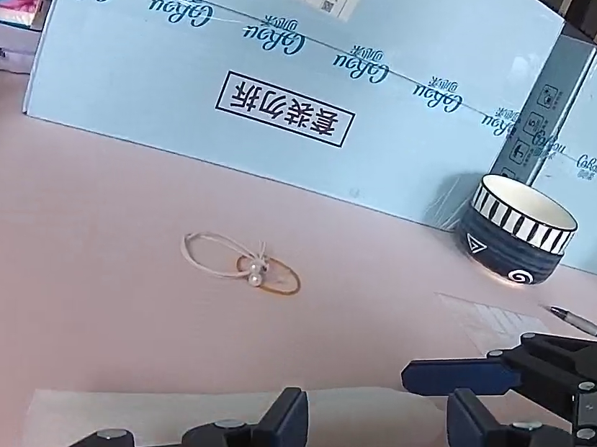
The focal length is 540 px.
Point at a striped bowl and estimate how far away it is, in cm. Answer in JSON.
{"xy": [511, 228], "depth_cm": 50.7}
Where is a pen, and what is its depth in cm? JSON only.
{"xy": [572, 319], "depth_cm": 51.8}
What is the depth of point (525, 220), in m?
0.498
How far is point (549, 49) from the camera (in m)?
0.536
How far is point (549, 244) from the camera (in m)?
0.509
